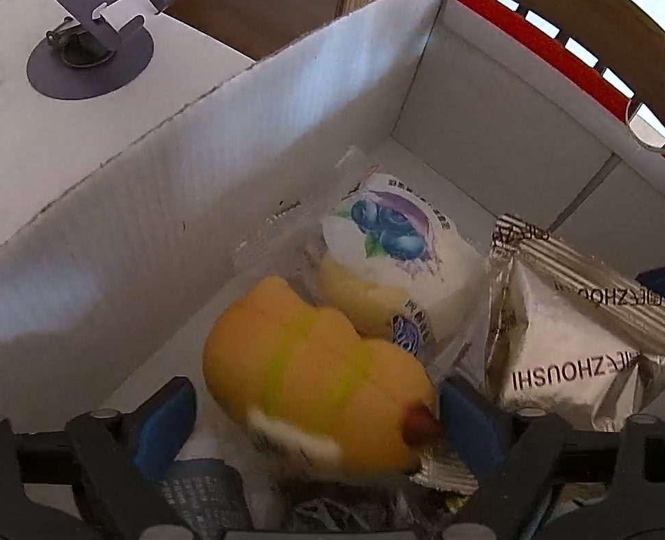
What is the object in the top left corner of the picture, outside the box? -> It is a dark grey stand with a round base.
nearer the camera? the yellow squishy toy seen at [317, 376] or the blueberry bun packet seen at [393, 245] -> The yellow squishy toy
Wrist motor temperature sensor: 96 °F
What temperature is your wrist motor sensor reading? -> My wrist motor temperature sensor reads 96 °F.
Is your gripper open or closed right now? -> Open, with fingers apart.
Which sits closer to the camera, the dark phone stand seen at [90, 18] or the white cardboard box seen at [159, 190], in this frame? -> The white cardboard box
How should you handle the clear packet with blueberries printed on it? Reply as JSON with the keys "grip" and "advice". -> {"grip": "gentle", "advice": "Close slowly around the packet and avoid squeezing hard, so the food inside isn't crushed."}
